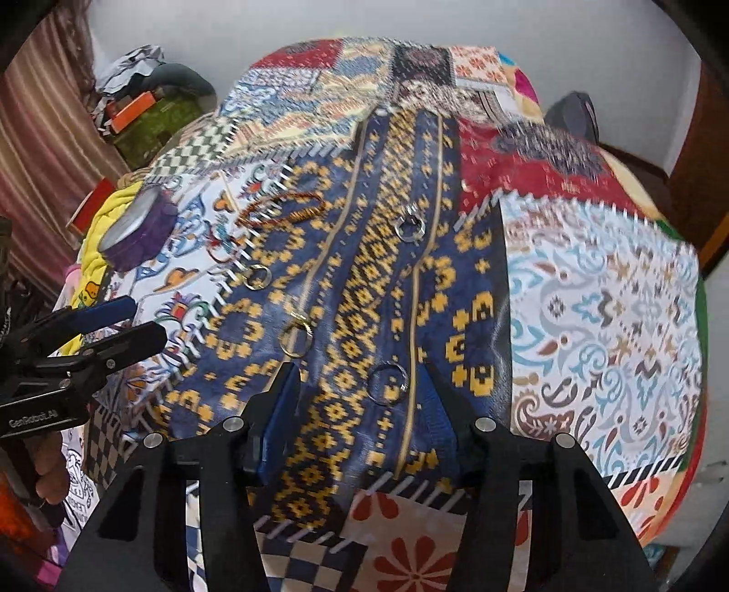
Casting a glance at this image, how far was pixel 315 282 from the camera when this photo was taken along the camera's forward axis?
0.168 meters

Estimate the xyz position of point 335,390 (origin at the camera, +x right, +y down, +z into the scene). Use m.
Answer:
(-0.010, 0.044, 0.134)

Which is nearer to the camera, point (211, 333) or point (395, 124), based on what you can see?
point (211, 333)

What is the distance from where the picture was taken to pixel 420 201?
0.198 metres

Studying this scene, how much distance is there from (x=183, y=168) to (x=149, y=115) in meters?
1.368

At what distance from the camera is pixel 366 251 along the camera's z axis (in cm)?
17.8

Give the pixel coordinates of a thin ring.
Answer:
[387,383]

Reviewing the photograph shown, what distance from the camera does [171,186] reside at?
27.0 centimetres

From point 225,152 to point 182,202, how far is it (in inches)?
3.08

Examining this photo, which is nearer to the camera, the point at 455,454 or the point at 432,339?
the point at 455,454

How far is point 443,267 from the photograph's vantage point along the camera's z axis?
0.450 feet

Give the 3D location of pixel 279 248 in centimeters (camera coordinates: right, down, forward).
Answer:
(-5.3, -3.7, 19.1)

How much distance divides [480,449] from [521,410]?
0.032 m

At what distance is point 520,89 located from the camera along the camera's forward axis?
426mm

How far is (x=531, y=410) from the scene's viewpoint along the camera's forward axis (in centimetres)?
8.3

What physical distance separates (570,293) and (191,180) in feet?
1.192

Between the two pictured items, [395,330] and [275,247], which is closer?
[395,330]

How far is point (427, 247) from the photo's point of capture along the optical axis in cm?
16.8
